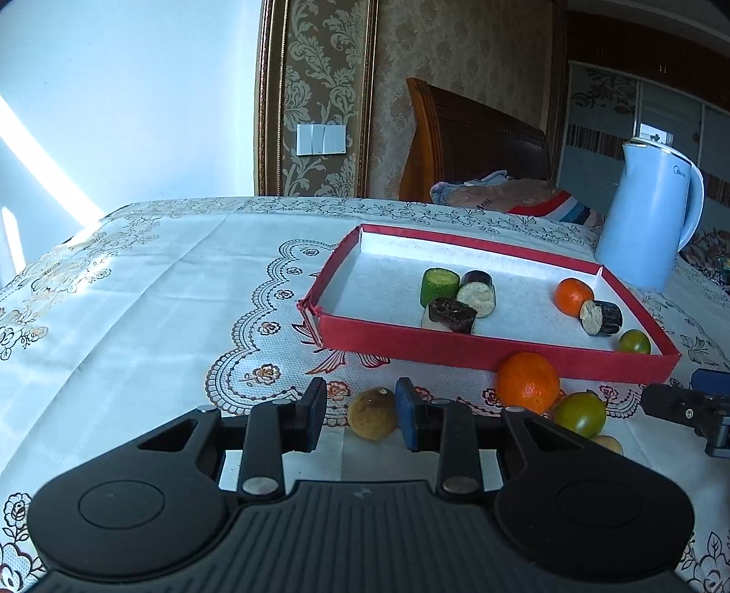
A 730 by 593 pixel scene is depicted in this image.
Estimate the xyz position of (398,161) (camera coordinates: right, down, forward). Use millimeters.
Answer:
(147, -547, 1232)

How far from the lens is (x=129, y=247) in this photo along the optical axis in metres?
0.387

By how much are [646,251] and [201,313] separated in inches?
23.36

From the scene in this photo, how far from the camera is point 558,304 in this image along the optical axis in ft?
1.010

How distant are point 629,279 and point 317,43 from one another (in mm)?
926

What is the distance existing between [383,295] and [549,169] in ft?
9.118

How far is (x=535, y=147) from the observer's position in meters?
2.058

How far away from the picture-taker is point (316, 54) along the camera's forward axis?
75.3 cm

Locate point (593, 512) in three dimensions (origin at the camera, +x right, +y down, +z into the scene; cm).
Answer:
(4.4, 3.9, 4.4)

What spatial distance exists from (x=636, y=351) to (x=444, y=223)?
1.216 feet

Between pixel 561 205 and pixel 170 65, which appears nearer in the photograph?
pixel 170 65

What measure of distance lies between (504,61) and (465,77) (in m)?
0.530

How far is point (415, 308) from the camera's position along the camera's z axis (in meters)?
0.298

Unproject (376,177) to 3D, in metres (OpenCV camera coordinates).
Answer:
(0.056, -0.457, 1.185)

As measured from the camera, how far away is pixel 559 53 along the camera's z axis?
6.584ft

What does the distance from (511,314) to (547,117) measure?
2.837 metres

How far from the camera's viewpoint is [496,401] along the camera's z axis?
20.7 centimetres

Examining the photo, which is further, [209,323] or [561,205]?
[561,205]

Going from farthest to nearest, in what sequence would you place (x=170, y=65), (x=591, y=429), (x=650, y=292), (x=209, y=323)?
(x=170, y=65) → (x=650, y=292) → (x=209, y=323) → (x=591, y=429)

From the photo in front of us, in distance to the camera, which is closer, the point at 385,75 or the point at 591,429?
the point at 591,429

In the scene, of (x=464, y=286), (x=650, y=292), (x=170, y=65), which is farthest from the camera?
(x=170, y=65)

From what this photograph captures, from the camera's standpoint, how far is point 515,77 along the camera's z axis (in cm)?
167.4

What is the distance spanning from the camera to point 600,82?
2308 mm
